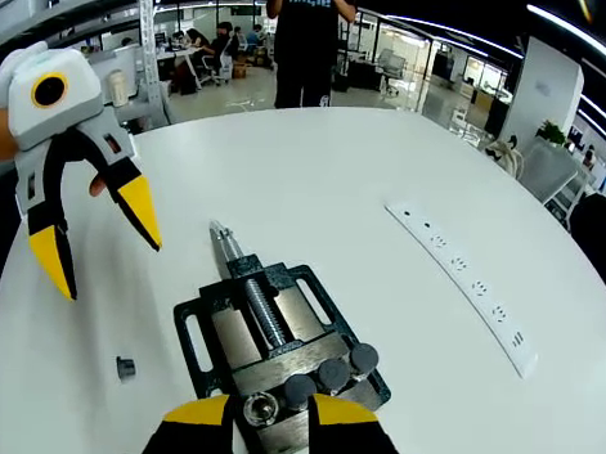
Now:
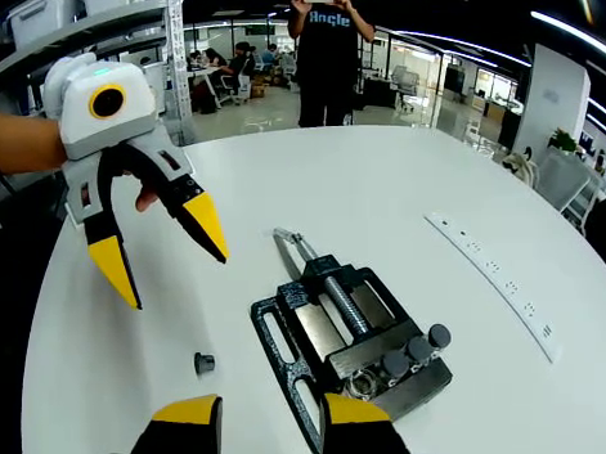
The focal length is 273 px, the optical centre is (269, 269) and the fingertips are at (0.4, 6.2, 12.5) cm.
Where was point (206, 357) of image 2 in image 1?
[126, 362]
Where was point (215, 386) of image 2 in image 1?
[138, 393]
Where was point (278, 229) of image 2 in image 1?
[214, 222]
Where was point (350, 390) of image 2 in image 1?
[248, 413]
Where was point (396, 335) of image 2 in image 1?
[315, 351]
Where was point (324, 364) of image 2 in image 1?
[230, 380]
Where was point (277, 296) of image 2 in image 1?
[199, 298]
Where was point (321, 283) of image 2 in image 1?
[241, 286]
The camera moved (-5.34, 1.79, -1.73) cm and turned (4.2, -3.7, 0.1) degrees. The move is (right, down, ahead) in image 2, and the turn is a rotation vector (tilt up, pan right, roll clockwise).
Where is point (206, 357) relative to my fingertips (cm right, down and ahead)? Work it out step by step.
In image 1: (126, 362)
Lens distortion: too large to triangulate
Estimated depth: about 21.0 cm
Right of the camera: about -5.1 cm
Down from the camera: about 7.2 cm
Offset = (right, down, depth) - fingertips = (-5.1, 7.2, 21.0) - (0.4, 6.2, 12.5) = (-5.5, 1.0, 8.5) cm
Between the fingers? no
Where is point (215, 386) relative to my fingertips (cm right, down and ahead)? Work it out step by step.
In image 1: (138, 393)
Lens distortion: too large to triangulate
Estimated depth: about 20.4 cm
Right of the camera: about -4.3 cm
Down from the camera: about 9.5 cm
Offset = (right, down, depth) - fingertips = (-4.3, 9.5, 20.4) - (0.4, 6.2, 12.5) = (-4.7, 3.3, 7.9) cm
Between the fingers? no
